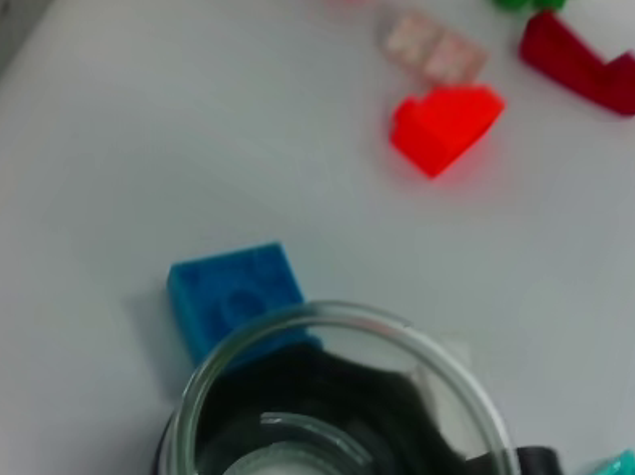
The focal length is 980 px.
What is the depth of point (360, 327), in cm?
22.5
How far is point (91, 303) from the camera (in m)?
0.25
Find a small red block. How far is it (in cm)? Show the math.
Position in the image: (437, 126)
Edges: (404, 153), (480, 85)
Apparent span = sqrt((480 - 404)^2 + (153 - 85)^2) = 102 px
True span ≈ 3.3 cm
Distance from the camera = focal length * true span / apparent span = 980 * 3.3 / 102 = 31.7 cm
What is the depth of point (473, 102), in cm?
30.4
